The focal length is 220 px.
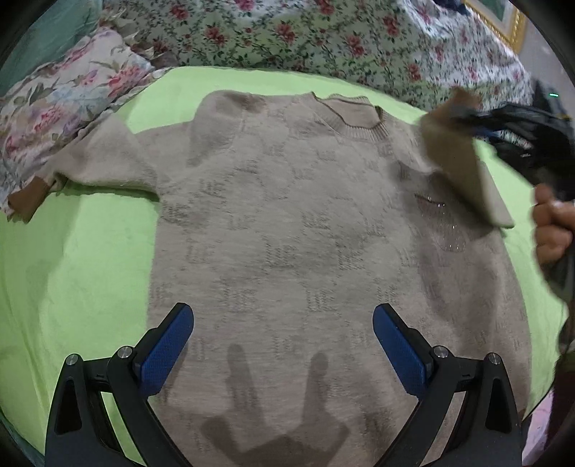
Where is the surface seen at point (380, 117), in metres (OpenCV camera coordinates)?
(0.165, -0.215, 0.314)

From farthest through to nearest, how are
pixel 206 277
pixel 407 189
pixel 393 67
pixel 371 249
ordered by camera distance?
pixel 393 67 → pixel 407 189 → pixel 371 249 → pixel 206 277

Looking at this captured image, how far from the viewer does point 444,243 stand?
0.231 meters

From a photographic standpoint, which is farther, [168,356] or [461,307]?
[461,307]

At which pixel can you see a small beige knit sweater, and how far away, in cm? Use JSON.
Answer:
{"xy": [287, 223], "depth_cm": 20.9}

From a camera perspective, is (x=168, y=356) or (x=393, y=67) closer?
(x=168, y=356)

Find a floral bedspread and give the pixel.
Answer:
(322, 39)

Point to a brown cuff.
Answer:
[27,200]

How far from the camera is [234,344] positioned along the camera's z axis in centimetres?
14.7

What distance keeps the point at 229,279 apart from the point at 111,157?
22.2 centimetres

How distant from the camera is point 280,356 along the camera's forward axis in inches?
5.84

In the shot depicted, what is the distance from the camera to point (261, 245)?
19.2 cm

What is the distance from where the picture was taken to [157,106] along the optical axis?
0.282 m

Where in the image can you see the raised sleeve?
(463, 169)

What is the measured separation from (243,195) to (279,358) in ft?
0.506

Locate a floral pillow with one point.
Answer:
[61, 101]

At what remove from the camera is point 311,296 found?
0.581ft

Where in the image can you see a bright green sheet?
(71, 273)

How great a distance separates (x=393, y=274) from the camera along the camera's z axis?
0.199 meters

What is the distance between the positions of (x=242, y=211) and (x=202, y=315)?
0.337 ft

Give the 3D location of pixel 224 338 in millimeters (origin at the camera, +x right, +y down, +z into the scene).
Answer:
(-44, 71, 148)

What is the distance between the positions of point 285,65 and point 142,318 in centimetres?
51.0

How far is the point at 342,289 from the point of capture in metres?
0.185
